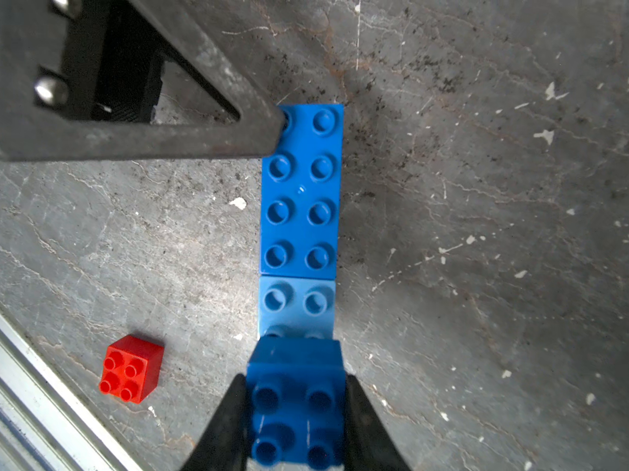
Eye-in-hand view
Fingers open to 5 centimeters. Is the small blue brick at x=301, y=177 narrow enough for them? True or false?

true

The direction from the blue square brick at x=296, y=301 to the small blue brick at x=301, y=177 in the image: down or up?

up

